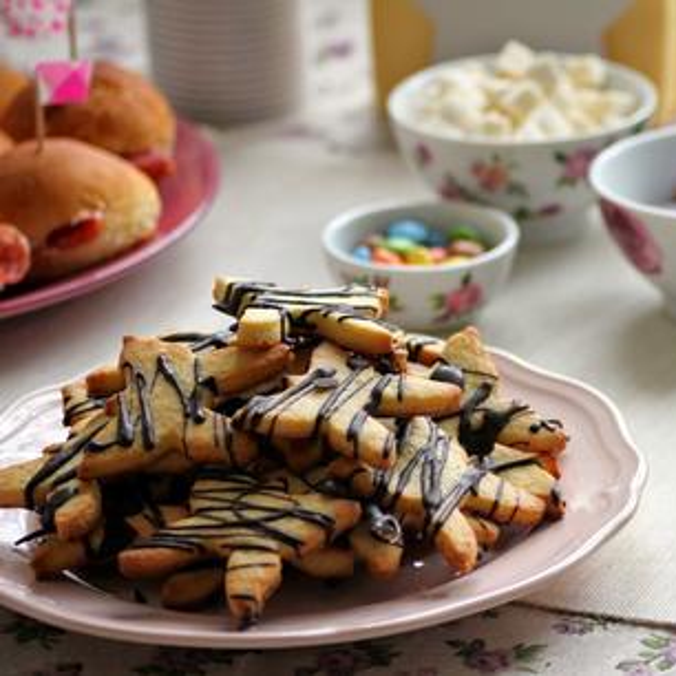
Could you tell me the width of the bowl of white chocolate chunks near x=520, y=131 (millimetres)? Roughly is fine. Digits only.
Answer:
122
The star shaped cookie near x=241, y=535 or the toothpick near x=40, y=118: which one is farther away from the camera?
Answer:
toothpick
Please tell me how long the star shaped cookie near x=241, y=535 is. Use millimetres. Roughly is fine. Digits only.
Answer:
87
